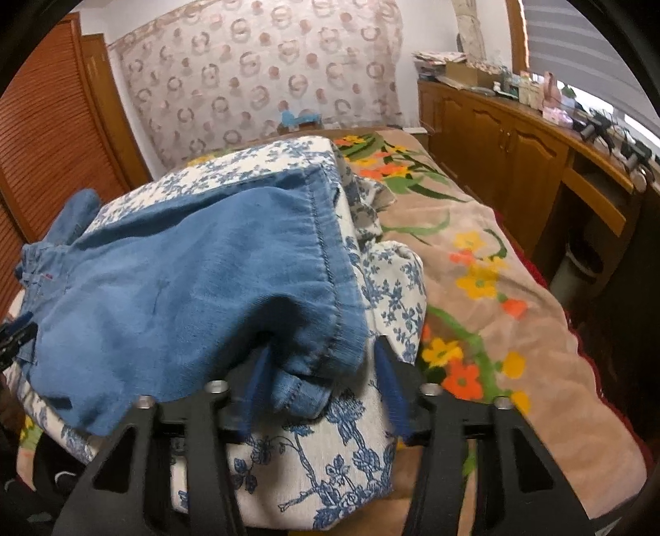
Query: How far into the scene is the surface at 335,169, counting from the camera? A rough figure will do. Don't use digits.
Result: twenty-nine centimetres
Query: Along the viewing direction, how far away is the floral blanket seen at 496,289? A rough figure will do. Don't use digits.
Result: forty-one centimetres
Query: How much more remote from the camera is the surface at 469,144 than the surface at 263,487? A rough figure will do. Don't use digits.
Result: one hundred twelve centimetres
